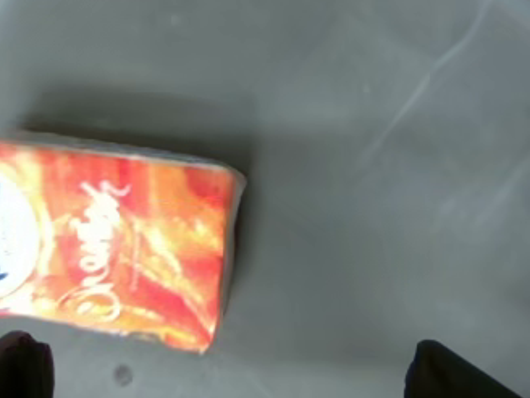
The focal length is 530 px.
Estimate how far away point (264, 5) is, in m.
0.156
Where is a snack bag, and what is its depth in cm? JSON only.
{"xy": [99, 219], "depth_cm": 14.1}
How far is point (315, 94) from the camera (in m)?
0.157
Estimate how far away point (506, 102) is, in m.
0.150
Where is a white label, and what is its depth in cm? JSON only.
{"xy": [2, 232], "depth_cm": 14.4}
